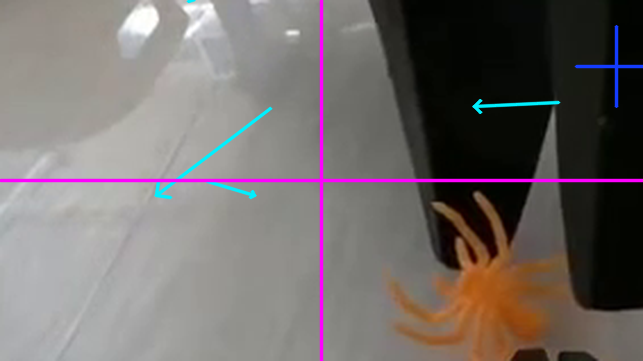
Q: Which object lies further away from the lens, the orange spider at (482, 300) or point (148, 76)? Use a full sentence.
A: Ranking the orange spider at (482, 300) and point (148, 76) by depth, the farther comes out as point (148, 76).
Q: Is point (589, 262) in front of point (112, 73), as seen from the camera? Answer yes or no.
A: yes
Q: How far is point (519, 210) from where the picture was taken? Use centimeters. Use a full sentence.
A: The depth of point (519, 210) is 12 cm.
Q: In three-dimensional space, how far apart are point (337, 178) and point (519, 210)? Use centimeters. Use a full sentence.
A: A straight line from point (337, 178) to point (519, 210) would be 4 cm long.
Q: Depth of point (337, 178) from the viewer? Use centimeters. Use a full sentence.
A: The depth of point (337, 178) is 15 cm.
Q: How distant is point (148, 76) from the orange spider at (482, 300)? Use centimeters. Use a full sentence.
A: The distance of the orange spider at (482, 300) from point (148, 76) is about 11 cm.
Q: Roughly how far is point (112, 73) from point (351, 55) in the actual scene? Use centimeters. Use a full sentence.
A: Point (112, 73) and point (351, 55) are 6 cm apart.
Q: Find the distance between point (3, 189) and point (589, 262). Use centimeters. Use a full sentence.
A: The actual distance between point (3, 189) and point (589, 262) is close to 13 cm.
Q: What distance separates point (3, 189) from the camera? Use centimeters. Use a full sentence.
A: From the viewpoint of this photo, point (3, 189) is 17 cm away.
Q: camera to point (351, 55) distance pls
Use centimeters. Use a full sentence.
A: The camera sees point (351, 55) at a depth of 18 cm.
